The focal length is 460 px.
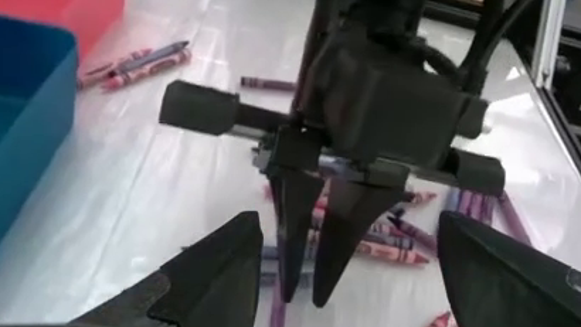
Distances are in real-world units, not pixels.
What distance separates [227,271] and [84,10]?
36.8cm

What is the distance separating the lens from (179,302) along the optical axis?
0.214ft

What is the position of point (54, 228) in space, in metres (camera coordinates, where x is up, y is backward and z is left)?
(-0.041, -0.292, 0.147)

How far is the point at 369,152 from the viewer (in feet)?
0.629

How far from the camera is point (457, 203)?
0.375 meters

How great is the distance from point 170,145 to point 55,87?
9.7 cm

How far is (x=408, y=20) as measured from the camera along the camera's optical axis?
216 mm

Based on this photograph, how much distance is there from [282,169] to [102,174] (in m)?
0.159

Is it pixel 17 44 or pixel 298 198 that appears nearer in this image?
pixel 298 198

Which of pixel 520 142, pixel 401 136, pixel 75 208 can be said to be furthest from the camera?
pixel 520 142

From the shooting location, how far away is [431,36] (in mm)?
609

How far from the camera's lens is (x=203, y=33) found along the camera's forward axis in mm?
491

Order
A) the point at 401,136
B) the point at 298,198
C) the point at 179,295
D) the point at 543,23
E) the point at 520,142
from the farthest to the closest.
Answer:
the point at 543,23 → the point at 520,142 → the point at 298,198 → the point at 401,136 → the point at 179,295

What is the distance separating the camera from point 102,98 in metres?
0.386

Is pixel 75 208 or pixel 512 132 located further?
pixel 512 132

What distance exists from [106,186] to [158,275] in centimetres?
27.1

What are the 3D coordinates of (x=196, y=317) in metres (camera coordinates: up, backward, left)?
(-0.022, -0.065, 0.013)

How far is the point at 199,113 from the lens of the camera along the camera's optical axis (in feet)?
0.733

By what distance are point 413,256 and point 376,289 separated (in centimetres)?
3.7

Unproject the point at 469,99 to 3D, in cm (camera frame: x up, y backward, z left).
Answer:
(2.7, -19.3, -7.7)

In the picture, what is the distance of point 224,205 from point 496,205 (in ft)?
0.770

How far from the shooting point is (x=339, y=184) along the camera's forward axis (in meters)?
0.271
